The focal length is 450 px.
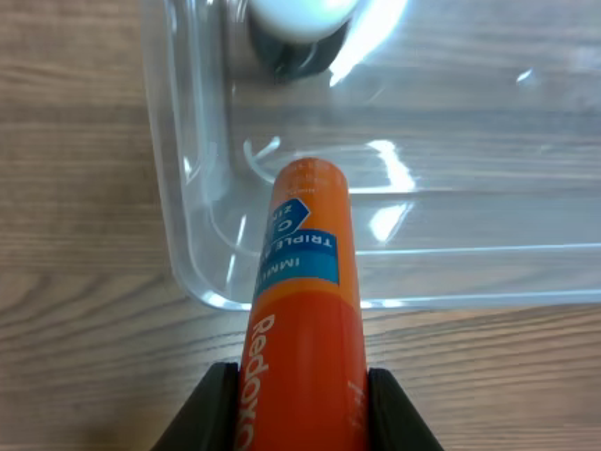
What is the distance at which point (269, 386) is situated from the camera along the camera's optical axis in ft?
0.261

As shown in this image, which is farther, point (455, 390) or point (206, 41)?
point (455, 390)

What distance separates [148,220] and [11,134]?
0.249 feet

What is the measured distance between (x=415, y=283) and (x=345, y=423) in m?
0.195

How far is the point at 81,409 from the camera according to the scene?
278 mm

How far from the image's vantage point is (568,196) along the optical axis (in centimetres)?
24.7

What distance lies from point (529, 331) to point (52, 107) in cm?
29.4

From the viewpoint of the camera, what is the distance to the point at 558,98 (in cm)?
22.7

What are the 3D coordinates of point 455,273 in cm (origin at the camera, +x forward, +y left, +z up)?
(26.0, -8.9, -2.8)

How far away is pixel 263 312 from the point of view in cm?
9.6

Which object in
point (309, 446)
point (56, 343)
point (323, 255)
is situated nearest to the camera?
point (309, 446)

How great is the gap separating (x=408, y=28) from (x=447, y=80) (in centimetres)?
3.1

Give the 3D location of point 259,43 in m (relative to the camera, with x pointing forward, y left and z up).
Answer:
(0.210, 0.019, 0.084)

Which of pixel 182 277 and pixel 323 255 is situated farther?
pixel 182 277

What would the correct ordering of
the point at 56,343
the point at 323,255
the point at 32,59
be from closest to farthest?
the point at 323,255, the point at 32,59, the point at 56,343

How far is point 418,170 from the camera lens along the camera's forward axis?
237 mm

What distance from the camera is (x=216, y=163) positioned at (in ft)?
0.751

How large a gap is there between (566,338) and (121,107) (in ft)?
0.955

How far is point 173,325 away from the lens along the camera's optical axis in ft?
0.856

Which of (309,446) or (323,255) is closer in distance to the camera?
(309,446)

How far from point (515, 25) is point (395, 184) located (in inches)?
3.66

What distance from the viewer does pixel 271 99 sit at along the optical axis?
8.64 inches

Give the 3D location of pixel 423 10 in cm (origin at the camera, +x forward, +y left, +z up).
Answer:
(20.9, -5.7, 9.9)
